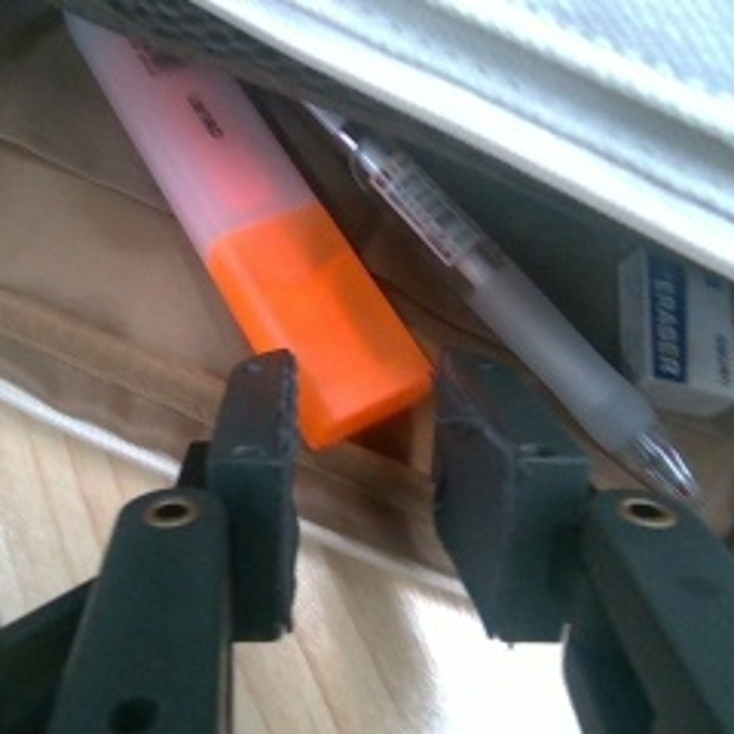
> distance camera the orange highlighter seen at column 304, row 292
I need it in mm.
106 millimeters
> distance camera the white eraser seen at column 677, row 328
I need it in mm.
126 millimeters
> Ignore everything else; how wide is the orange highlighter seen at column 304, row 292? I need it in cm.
2.2 centimeters
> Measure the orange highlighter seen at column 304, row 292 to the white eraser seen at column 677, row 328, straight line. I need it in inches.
2.9 inches
